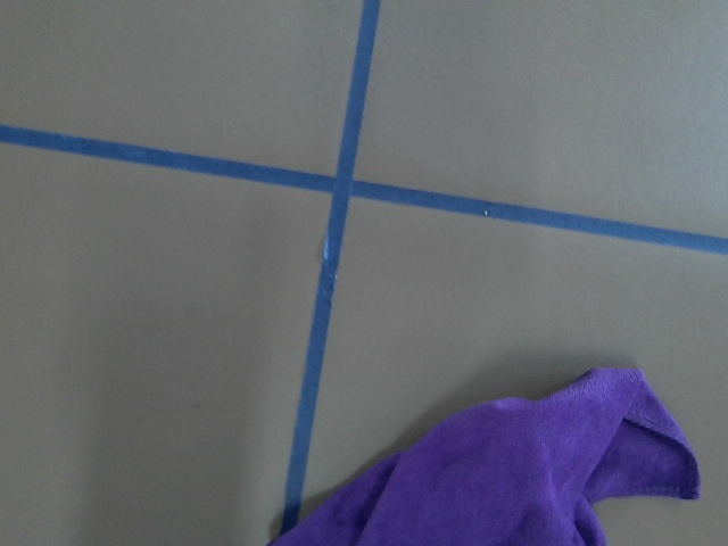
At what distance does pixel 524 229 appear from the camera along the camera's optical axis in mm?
316

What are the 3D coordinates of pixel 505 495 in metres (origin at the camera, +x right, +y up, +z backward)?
(0.071, -0.113, -0.265)

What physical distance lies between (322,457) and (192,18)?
10.48 inches

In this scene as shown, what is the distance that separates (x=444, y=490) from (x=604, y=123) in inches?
9.24

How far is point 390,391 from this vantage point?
1.012 ft

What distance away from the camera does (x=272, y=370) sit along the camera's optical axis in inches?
11.96

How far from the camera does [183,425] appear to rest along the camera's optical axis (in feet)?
0.98

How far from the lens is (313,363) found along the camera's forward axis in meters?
0.31

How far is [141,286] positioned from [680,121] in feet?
1.11

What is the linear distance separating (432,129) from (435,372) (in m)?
0.14

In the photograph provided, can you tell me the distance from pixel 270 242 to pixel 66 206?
11.6 centimetres

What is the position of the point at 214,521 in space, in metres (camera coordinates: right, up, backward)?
(-0.086, -0.143, -0.299)

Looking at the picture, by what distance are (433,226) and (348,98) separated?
0.299ft

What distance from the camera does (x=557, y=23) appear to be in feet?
1.05

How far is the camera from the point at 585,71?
0.32 meters

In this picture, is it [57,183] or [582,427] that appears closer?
[582,427]

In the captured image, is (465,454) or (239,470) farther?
(239,470)

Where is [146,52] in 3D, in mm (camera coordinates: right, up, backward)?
(-127, 126, -303)

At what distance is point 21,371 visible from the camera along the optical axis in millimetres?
294

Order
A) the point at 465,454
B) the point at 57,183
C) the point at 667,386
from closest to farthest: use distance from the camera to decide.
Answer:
the point at 465,454 → the point at 57,183 → the point at 667,386

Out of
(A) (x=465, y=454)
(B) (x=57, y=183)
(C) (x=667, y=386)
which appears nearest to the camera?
(A) (x=465, y=454)

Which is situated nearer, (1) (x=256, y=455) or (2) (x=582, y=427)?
(2) (x=582, y=427)

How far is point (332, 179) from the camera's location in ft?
1.01
